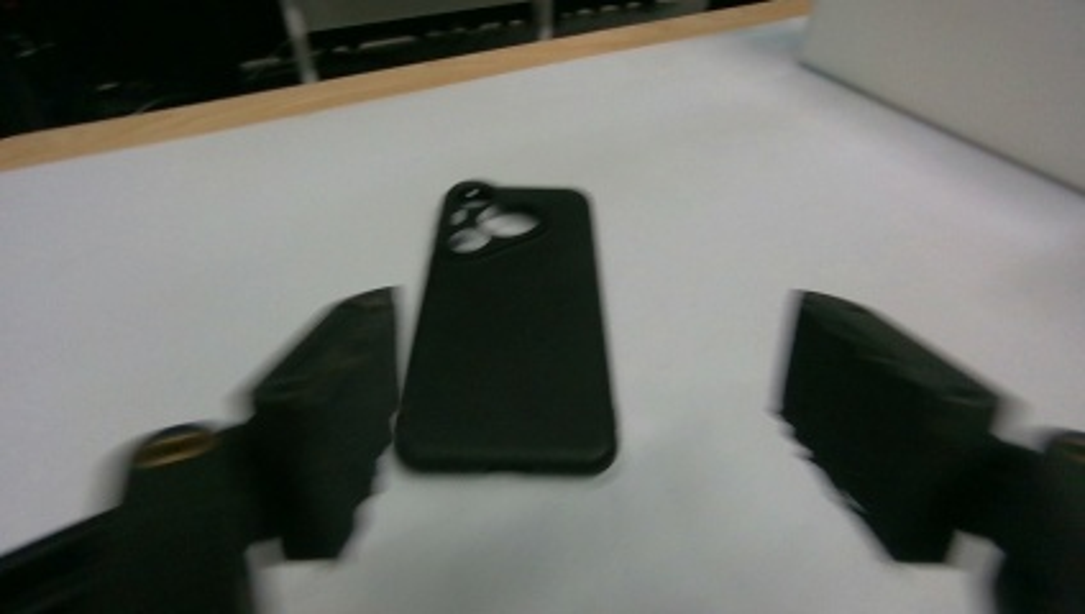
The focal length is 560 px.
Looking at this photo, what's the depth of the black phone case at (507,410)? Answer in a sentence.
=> From the viewpoint of this photo, the black phone case at (507,410) is 195 millimetres away.
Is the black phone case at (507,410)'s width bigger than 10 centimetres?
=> no
